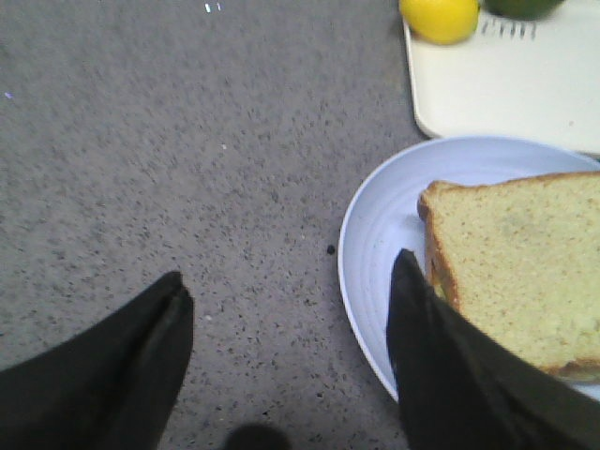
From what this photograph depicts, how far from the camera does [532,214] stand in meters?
0.26

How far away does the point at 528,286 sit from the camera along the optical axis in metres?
0.24

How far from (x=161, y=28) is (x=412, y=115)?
251 mm

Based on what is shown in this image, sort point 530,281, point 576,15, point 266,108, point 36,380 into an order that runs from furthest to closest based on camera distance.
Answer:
point 576,15 > point 266,108 > point 530,281 > point 36,380

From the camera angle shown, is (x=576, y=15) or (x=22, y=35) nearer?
(x=22, y=35)

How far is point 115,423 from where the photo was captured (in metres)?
0.08

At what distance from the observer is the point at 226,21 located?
0.46m

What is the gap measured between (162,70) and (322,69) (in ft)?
0.46

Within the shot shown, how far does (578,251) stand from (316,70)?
0.26m

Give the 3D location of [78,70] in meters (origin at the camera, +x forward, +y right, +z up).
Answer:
(0.392, -0.188, 0.113)

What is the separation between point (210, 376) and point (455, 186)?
0.594 feet

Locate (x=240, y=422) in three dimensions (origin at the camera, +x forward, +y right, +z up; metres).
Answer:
(0.227, -0.030, -0.107)

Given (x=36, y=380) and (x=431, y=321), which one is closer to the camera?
(x=36, y=380)

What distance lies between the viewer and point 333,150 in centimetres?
35.0

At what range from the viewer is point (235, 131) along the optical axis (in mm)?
357

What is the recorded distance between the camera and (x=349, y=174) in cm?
33.5

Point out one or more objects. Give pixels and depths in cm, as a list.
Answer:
- bread (526, 273): 24.6 cm

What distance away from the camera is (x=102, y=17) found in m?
0.45
